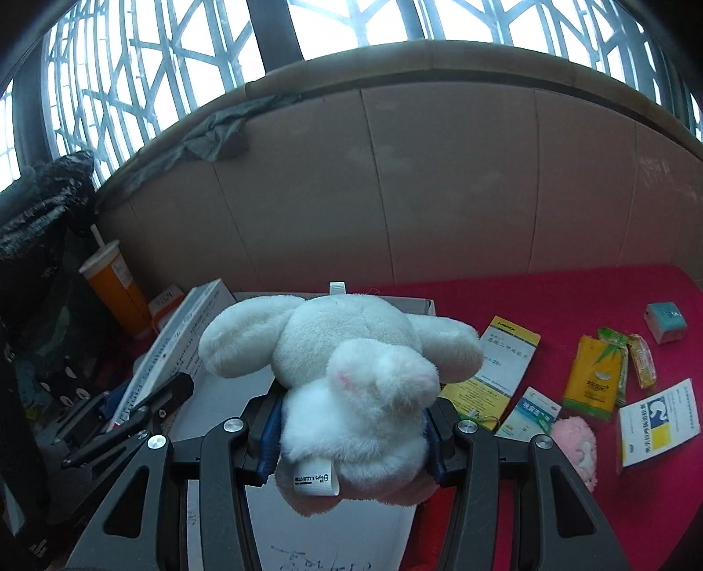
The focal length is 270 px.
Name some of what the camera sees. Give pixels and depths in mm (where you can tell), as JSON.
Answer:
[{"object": "white plush rabbit", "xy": [346, 374], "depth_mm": 75}, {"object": "red cloth", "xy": [571, 299], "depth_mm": 263}, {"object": "teal cube", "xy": [665, 320]}, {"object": "sealant box", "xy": [175, 343]}, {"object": "yellow tissue pack", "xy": [592, 377]}, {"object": "pink plush", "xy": [576, 444]}]

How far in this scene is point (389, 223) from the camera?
1.025 feet

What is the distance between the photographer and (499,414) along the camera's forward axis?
0.17 m

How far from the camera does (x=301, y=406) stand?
0.272 feet

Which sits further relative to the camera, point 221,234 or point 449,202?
point 221,234

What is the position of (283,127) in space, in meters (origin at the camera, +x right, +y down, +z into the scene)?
(-0.072, -0.196, 0.249)

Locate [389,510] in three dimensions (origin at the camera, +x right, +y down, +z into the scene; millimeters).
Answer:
(31, 153, 156)

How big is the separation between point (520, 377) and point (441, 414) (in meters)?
0.16

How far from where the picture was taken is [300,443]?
7.2cm

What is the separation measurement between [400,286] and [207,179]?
298 millimetres

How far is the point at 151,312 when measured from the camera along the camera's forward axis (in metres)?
0.36

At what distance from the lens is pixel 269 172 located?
0.939ft

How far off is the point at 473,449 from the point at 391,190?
0.28m

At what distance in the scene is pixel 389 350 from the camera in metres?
0.08

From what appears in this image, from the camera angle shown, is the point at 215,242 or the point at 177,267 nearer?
the point at 215,242

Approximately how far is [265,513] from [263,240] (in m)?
0.32

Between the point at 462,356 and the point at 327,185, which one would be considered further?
the point at 327,185

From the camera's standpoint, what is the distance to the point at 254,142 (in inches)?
10.32
